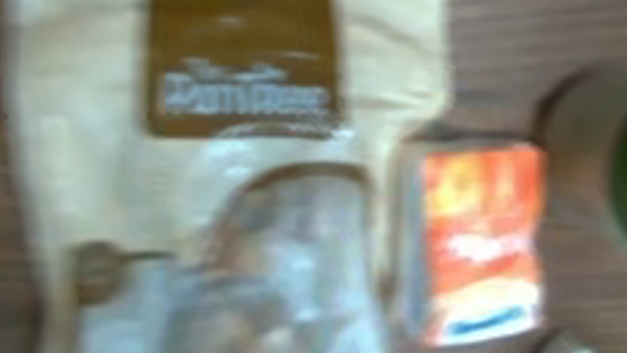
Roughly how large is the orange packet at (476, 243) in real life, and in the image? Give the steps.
Actual size: about 7.2 cm
Edges: (474, 341), (478, 148)
Size in the image = sqrt((478 - 474)^2 + (341 - 148)^2) = 193 px
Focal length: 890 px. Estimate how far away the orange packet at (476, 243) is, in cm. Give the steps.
Depth = focal length * actual size / size in the image = 890 * 7.2 / 193 = 33.2 cm
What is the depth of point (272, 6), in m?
0.306
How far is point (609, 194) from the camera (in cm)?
29.3
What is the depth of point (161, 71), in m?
0.296
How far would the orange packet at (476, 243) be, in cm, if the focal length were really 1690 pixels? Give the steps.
Depth = focal length * actual size / size in the image = 1690 * 7.2 / 193 = 63.0 cm
